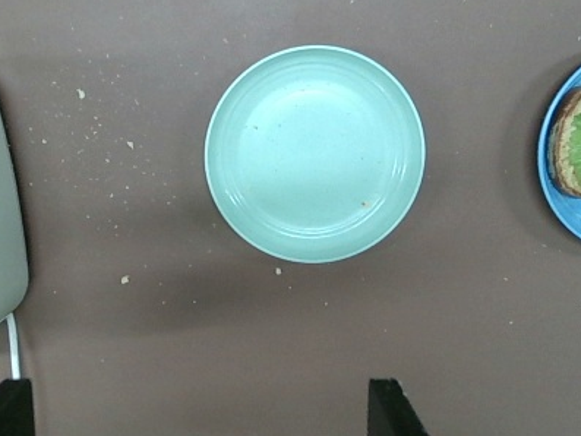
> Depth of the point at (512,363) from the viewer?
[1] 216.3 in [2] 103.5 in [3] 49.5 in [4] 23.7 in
4
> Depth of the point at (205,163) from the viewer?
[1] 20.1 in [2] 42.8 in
1
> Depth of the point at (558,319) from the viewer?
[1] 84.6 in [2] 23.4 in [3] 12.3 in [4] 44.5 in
2
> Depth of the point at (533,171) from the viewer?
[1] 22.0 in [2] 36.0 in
1
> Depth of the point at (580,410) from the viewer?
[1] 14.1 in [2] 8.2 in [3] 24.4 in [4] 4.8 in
3
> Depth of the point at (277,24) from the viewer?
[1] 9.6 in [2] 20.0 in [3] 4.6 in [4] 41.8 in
2
